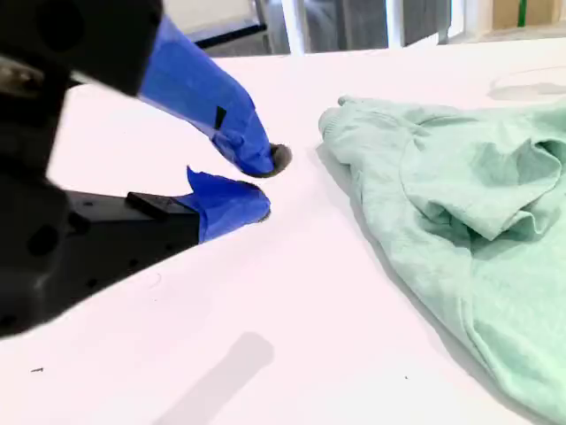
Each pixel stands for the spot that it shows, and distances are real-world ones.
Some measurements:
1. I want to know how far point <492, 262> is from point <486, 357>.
0.033 metres
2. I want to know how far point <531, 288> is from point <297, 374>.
0.073 metres
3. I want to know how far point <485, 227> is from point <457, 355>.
0.042 metres
